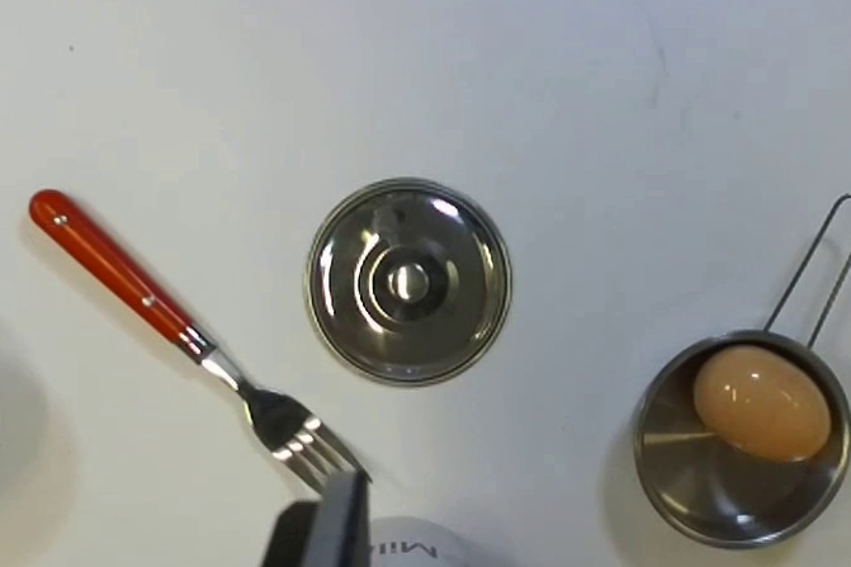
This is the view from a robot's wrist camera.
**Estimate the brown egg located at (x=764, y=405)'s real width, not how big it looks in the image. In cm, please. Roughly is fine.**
Around 4 cm across.

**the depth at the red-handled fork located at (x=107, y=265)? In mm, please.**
Approximately 407 mm.

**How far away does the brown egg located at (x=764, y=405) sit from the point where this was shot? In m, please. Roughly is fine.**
Approximately 0.40 m.

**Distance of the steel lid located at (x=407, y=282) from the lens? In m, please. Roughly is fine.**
Somewhere near 0.42 m.

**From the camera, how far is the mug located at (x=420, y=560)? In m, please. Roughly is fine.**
It's 0.37 m away.

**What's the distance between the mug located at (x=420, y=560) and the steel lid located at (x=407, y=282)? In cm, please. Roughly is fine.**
Close to 13 cm.

